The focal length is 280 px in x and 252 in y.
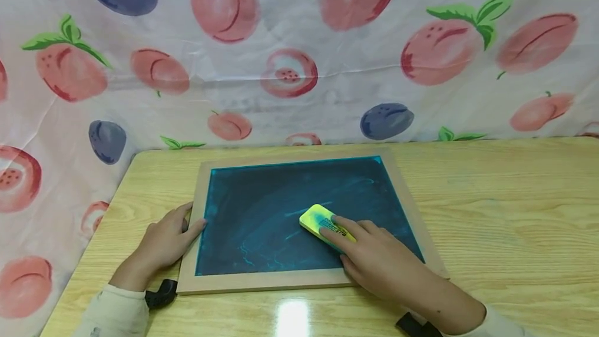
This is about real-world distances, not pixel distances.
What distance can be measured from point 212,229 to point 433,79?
470 mm

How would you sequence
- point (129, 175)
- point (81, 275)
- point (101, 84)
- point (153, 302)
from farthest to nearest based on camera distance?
point (129, 175) > point (101, 84) > point (81, 275) > point (153, 302)

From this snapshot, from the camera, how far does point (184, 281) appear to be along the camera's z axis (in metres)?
0.41

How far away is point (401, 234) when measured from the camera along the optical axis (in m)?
0.47

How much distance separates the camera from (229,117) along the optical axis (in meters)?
0.56

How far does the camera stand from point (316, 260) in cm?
43.9

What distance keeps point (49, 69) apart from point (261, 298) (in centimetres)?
52.3

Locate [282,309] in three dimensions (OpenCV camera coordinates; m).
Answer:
(-0.024, 0.228, 0.400)

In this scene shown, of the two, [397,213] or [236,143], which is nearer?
[397,213]

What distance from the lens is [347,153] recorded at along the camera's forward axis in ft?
2.02

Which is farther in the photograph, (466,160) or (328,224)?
(466,160)

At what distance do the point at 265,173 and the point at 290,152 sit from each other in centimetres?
8.5

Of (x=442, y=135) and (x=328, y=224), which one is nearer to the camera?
(x=328, y=224)

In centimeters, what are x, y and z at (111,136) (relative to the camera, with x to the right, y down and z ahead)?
(-39.9, -7.7, 56.6)

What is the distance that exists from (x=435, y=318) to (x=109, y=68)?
623 mm

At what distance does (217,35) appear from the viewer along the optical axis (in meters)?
0.42

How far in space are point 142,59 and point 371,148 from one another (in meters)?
0.47

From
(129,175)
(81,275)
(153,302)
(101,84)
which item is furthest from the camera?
(129,175)

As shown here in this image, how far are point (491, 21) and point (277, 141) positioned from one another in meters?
0.40

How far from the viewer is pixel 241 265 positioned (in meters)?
0.43

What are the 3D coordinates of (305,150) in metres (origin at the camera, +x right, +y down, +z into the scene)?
(0.012, -0.044, 0.631)

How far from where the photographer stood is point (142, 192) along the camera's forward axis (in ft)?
1.82

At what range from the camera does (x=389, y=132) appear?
0.62m
